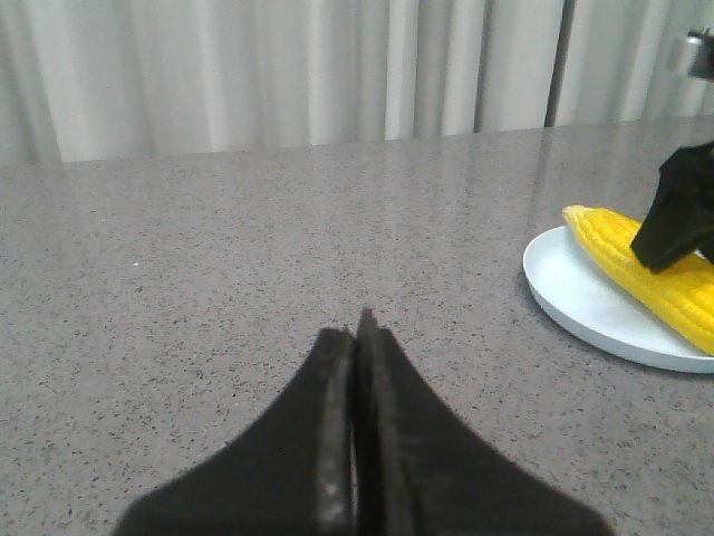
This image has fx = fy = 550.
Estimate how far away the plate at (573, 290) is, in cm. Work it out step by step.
True size ≈ 14.2 cm
Edge pixels: (528, 246), (668, 369)
Size in the image = √((668 - 528)² + (369 - 246)²) = 186 px
Distance = focal length × true size / size in the image = 550 × 14.2 / 186 = 42.0 cm
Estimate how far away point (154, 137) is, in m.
0.717
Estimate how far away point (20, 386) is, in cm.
33.9
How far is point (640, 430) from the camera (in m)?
0.307
